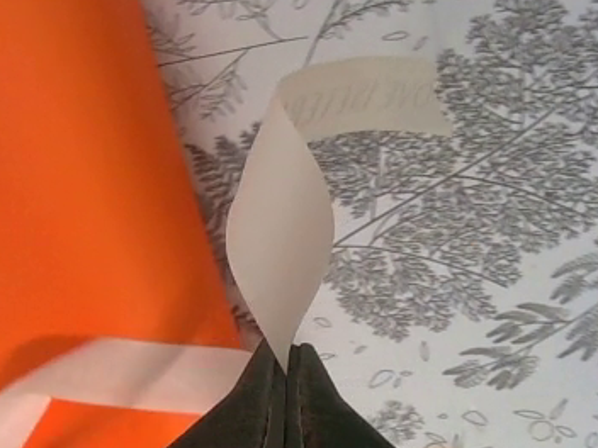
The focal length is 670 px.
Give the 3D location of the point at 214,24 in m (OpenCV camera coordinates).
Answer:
(-0.033, -0.079, 0.270)

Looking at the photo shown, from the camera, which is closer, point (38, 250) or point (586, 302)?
point (586, 302)

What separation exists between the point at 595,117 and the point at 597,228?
3.7cm

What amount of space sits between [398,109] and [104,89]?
0.108 metres

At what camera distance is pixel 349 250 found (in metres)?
0.261

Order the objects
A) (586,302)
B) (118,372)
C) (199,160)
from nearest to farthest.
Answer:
(586,302) → (118,372) → (199,160)

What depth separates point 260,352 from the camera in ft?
0.436

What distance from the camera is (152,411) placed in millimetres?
257

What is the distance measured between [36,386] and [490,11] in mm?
224

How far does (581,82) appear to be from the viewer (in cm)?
22.8

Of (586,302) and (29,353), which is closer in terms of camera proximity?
(586,302)

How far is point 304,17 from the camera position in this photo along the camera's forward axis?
25.8 cm

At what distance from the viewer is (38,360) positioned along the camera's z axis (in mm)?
268

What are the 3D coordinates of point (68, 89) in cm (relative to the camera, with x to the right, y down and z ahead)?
(-8.3, -4.9, 24.5)

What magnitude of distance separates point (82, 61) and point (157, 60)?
41 mm

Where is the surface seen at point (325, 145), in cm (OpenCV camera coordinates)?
(1.0, -3.0, 25.9)

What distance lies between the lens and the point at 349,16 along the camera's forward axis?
252mm

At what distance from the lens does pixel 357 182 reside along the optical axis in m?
0.257

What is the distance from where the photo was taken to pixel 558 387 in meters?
0.239

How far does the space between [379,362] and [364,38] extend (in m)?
0.124

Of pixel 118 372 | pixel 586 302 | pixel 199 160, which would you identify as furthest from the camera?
pixel 199 160

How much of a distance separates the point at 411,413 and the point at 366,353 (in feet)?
0.096

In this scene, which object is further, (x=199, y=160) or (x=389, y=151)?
(x=199, y=160)
